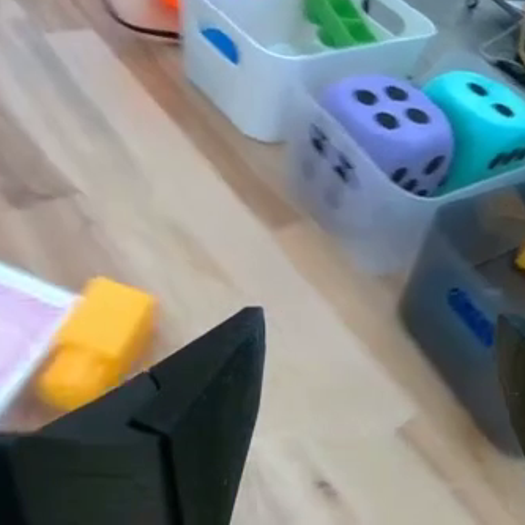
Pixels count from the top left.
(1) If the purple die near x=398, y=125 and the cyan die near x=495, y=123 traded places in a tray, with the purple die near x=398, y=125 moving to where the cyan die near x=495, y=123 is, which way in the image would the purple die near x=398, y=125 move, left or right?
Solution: right
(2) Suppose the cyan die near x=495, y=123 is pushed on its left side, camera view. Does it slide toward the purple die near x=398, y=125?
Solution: no
